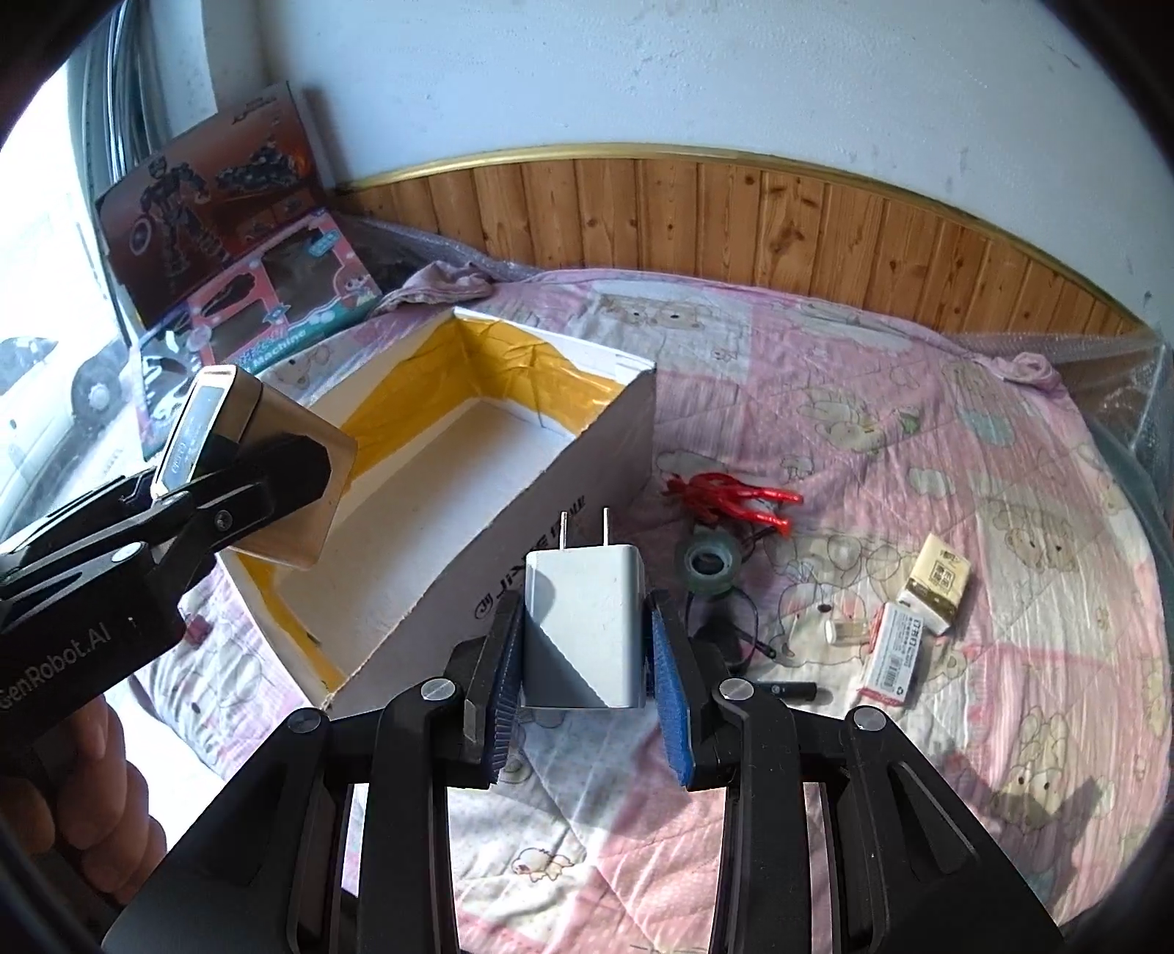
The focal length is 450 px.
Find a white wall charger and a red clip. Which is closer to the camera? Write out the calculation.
White wall charger: at (585, 624), depth ≈ 10.7 cm
Red clip: at (734, 499), depth ≈ 34.7 cm
Depths: 10.7 < 34.7
Answer: white wall charger
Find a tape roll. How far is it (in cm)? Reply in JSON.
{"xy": [708, 561], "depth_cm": 31.9}
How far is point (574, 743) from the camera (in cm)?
26.0
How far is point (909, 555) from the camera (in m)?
0.320
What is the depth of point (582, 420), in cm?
41.1
